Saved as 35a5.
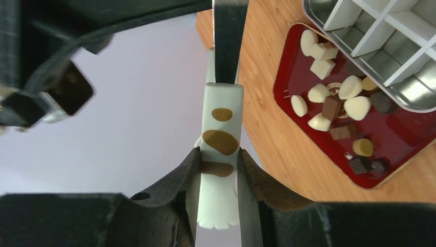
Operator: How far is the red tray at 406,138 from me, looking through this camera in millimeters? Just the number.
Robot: 264
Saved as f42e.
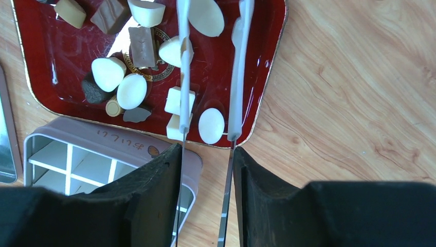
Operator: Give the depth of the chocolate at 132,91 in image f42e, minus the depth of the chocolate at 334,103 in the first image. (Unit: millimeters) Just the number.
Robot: -96
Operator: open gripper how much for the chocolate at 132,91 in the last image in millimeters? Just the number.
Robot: 27
